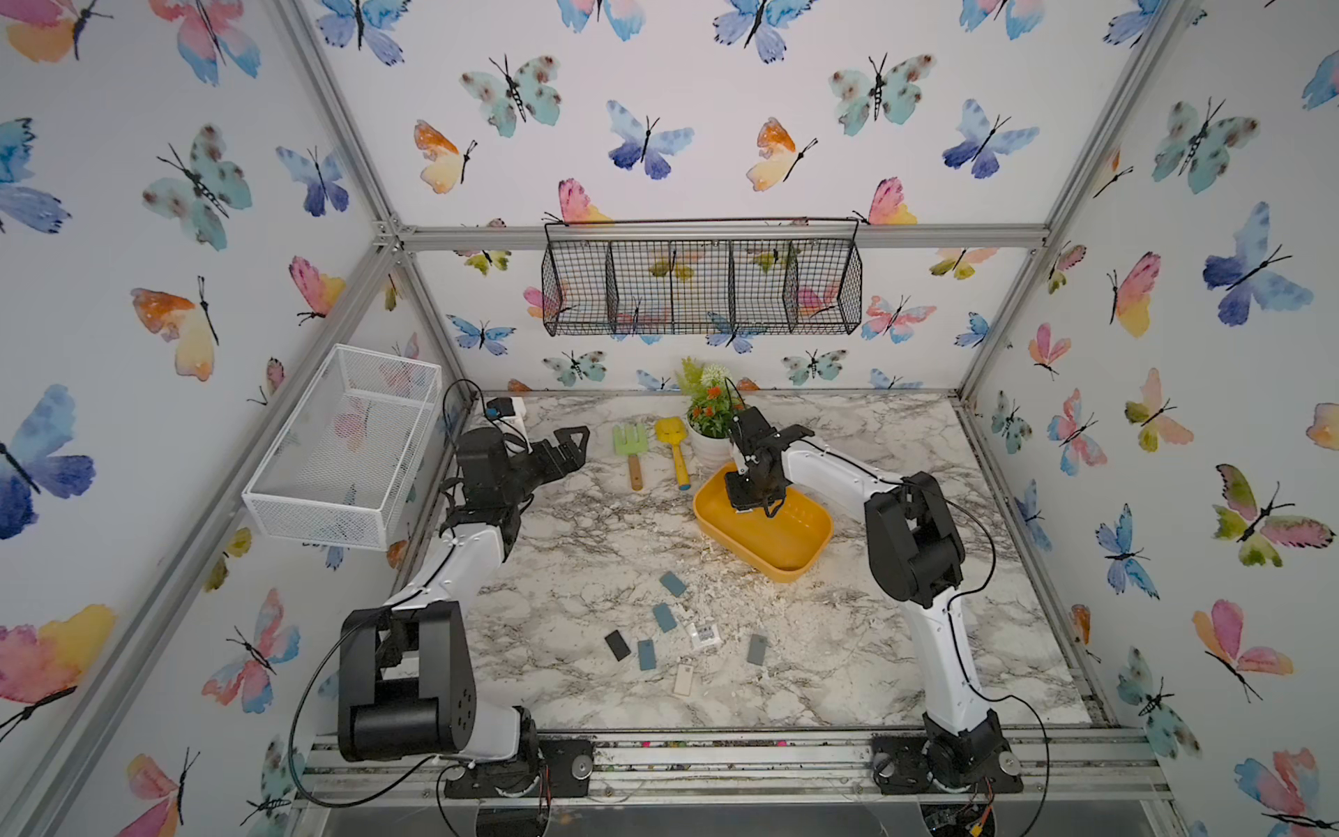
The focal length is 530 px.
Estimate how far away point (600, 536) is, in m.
1.001
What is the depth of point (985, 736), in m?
0.657
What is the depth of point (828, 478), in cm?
67.8
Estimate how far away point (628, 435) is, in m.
1.154
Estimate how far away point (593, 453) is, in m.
1.129
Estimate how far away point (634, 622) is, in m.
0.895
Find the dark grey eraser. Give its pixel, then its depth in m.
(616, 644), 0.868 m
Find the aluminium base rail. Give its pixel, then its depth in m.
(800, 766), 0.767 m
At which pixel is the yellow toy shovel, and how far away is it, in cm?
(672, 430), 113.6 cm
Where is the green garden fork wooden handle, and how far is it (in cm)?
(631, 442), 114.6 cm
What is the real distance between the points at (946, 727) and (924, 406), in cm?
74.4
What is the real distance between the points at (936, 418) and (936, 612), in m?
0.694
